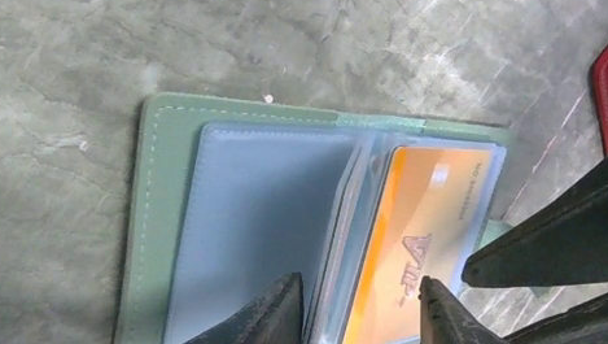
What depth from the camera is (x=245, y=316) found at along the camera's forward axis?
0.11m

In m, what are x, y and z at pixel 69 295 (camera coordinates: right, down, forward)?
(-0.061, 0.033, 0.153)

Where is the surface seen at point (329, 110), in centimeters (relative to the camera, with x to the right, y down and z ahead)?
(0.9, -1.9, 18.0)

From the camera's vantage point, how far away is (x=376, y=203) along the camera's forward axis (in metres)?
0.20

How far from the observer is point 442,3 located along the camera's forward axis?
7.49 inches

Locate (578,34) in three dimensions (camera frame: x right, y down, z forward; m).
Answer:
(0.124, -0.062, 0.243)

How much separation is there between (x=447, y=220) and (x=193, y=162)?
0.11 meters

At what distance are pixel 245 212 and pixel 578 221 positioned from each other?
4.43 inches

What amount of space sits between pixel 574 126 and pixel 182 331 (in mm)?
212

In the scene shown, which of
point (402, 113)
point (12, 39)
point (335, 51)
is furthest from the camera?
point (402, 113)

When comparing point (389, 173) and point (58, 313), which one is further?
point (389, 173)

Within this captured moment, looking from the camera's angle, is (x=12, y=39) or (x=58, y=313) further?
(x=58, y=313)

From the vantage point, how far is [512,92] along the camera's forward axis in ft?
0.76

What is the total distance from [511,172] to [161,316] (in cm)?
16.8

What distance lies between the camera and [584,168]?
11.56 inches

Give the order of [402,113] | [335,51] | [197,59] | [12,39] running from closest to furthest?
[12,39] → [197,59] → [335,51] → [402,113]

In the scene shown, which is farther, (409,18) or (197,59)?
(409,18)

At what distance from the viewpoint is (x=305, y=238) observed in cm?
18.9

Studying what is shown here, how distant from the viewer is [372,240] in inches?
7.80

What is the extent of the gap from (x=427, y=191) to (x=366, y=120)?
3.8cm

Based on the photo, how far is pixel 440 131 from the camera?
0.21 m

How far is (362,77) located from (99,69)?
0.260ft

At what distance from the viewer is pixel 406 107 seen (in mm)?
198
